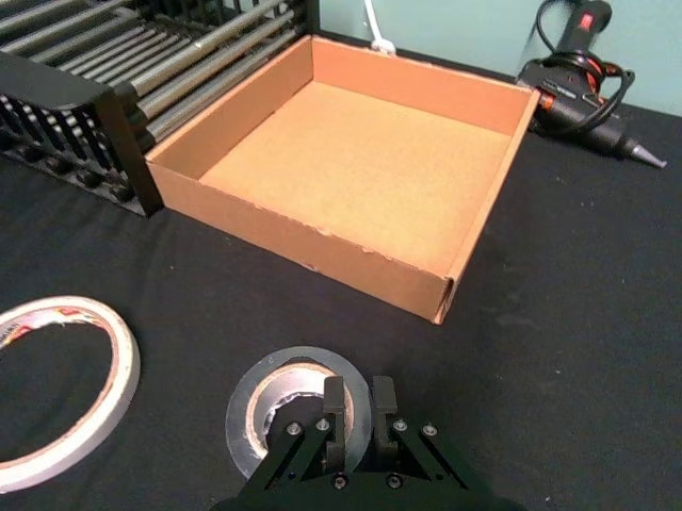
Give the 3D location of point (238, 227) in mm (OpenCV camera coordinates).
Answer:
(-64, -21, 256)

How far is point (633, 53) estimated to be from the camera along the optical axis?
1.166 ft

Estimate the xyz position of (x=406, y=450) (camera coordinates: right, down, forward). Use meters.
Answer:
(0.022, 0.067, 0.148)

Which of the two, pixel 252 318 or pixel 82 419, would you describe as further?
pixel 252 318

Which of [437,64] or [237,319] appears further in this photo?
[437,64]

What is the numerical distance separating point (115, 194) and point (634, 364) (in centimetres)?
31.8

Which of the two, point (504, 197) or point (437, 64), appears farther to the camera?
point (437, 64)

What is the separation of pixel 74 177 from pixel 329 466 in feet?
0.896

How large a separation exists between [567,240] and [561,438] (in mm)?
128

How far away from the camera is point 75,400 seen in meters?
0.199

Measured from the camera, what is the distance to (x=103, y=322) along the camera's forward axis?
21.4 centimetres

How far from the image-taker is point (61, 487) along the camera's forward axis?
6.89 inches

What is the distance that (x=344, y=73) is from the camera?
1.221 ft

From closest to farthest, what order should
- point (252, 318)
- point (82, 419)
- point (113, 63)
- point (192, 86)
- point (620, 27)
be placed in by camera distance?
point (82, 419), point (252, 318), point (192, 86), point (620, 27), point (113, 63)

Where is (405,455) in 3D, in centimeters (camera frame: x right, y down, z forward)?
(2.2, 6.9, 14.8)

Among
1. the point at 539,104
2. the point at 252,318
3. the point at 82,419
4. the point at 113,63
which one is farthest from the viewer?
the point at 113,63

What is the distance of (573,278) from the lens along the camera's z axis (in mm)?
244

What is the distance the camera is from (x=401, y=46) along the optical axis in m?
0.448

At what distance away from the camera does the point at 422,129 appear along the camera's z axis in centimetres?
34.2

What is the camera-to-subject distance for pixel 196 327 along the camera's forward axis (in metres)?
0.224

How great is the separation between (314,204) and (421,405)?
0.484ft

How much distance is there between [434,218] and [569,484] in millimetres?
162

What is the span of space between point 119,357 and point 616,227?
0.990 ft
